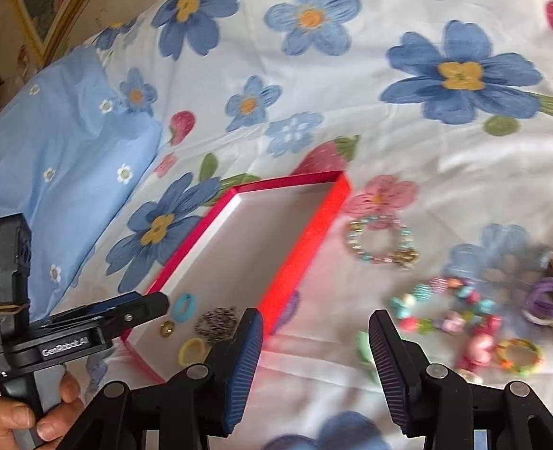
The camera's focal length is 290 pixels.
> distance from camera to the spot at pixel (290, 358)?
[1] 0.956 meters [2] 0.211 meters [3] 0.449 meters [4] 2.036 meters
2
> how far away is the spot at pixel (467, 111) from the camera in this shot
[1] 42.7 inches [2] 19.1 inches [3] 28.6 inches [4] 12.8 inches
4
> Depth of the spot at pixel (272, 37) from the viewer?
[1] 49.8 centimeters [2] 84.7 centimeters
1
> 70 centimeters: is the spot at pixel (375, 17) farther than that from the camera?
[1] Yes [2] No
2
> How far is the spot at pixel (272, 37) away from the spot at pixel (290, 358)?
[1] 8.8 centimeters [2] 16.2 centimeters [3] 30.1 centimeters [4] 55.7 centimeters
4
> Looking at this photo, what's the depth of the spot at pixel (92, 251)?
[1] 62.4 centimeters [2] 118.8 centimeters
1
